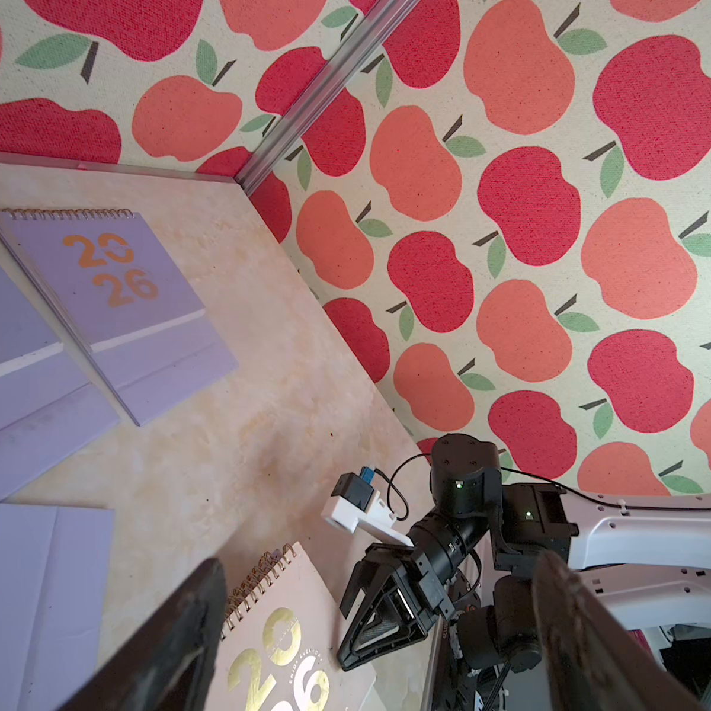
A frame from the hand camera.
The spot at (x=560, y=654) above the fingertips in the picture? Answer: No.
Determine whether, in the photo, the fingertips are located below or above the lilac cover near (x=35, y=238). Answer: The fingertips appear below the lilac cover near (x=35, y=238) in the photo.
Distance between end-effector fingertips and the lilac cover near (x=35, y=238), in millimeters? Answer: It's 431 millimeters.
